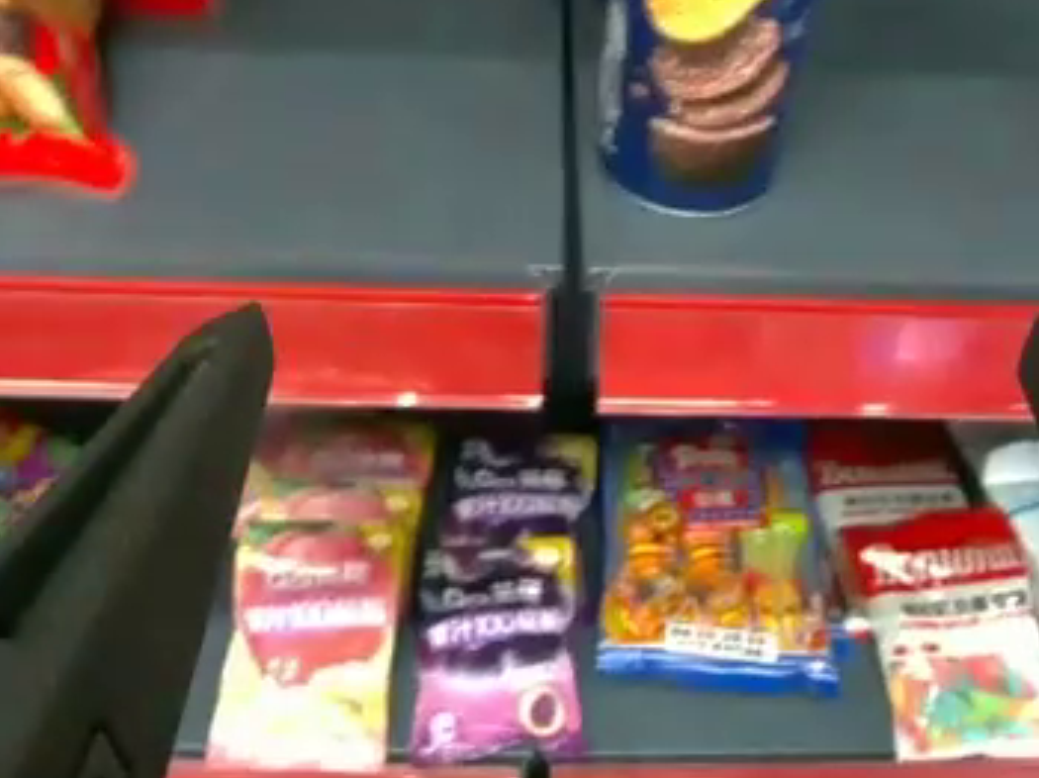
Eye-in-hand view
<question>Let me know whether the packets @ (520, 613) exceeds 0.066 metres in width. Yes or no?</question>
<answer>Yes.</answer>
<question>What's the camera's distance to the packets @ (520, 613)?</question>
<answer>The packets @ (520, 613) sits about 0.678 metres away.</answer>
